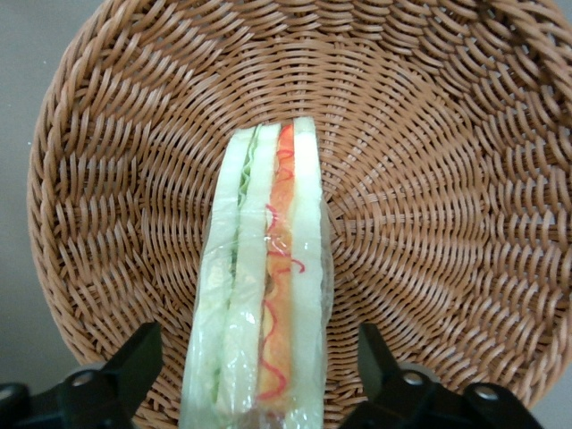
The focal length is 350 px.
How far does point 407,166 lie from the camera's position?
201 millimetres

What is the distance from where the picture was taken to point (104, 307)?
20.4cm

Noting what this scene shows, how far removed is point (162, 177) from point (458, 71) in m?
0.179

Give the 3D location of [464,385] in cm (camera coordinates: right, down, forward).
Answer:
(10.0, 9.5, 19.7)

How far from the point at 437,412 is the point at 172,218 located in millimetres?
177

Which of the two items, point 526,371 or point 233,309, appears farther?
point 526,371

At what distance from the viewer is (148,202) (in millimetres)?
217

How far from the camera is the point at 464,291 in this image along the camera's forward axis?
0.216m

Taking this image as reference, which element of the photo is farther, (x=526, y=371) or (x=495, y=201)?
(x=495, y=201)

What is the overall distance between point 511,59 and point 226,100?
5.78 inches

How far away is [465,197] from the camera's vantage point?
204mm

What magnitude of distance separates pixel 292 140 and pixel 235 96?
0.058 meters

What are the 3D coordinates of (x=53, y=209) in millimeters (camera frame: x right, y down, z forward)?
(-124, -5, 182)

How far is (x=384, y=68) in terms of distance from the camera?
19.8cm

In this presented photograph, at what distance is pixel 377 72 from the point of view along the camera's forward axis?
197mm

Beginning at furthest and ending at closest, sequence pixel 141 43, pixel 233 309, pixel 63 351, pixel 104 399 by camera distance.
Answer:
pixel 63 351 > pixel 141 43 > pixel 233 309 > pixel 104 399

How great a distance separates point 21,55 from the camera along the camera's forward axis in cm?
21.9

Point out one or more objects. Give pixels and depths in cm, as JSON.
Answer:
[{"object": "sandwich", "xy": [264, 304], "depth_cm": 12.7}, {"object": "basket", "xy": [447, 179], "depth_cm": 20.0}]
